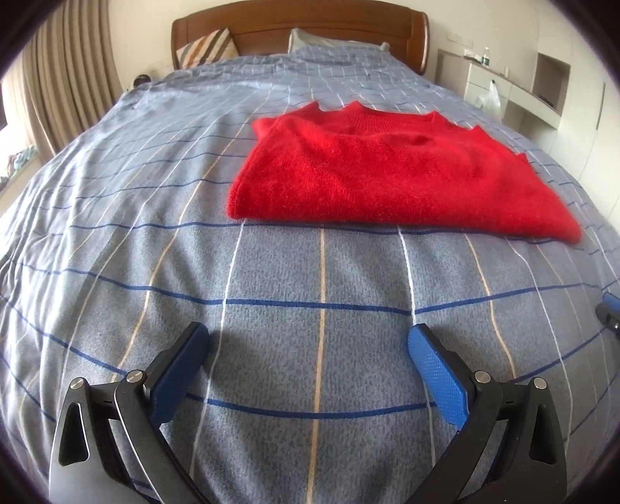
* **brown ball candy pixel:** can't see any brown ball candy
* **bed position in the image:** (271, 329)
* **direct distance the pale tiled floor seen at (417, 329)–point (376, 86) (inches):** no pale tiled floor in view
